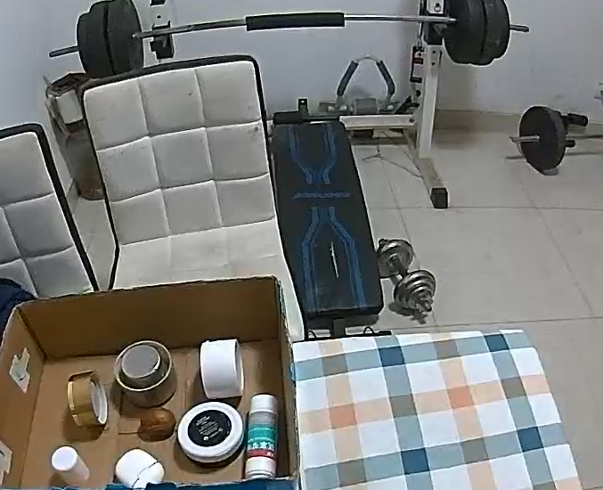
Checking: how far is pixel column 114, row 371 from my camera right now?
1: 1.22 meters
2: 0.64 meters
2
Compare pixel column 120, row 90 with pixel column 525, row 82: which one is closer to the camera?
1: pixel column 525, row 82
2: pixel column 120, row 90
2
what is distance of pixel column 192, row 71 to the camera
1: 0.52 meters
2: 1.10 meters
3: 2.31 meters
2
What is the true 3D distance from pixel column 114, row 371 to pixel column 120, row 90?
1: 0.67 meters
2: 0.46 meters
1
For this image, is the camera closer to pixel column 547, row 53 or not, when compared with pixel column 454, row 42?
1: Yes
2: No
2
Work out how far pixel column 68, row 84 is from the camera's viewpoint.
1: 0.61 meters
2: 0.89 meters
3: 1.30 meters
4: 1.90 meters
4
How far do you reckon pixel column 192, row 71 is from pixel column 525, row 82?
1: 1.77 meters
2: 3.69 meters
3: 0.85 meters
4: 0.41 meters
1
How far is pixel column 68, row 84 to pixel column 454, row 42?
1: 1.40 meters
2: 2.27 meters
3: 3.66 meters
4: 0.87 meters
1
